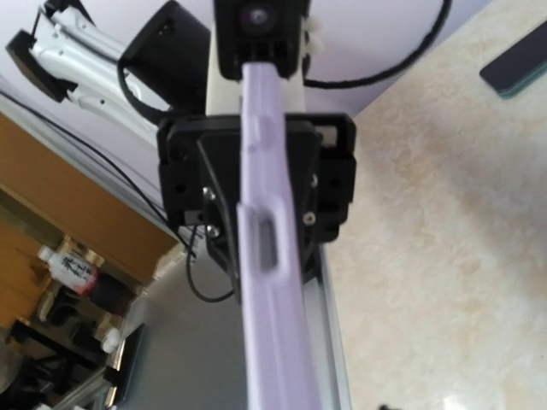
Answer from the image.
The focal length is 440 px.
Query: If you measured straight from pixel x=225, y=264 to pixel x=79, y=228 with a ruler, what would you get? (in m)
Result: 1.457 meters
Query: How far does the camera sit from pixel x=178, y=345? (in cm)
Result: 65.1 centimeters
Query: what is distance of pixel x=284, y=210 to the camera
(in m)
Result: 0.102 meters
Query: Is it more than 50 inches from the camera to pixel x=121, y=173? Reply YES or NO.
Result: NO
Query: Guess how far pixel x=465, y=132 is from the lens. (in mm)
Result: 447 millimeters
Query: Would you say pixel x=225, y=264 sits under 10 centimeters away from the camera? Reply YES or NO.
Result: NO
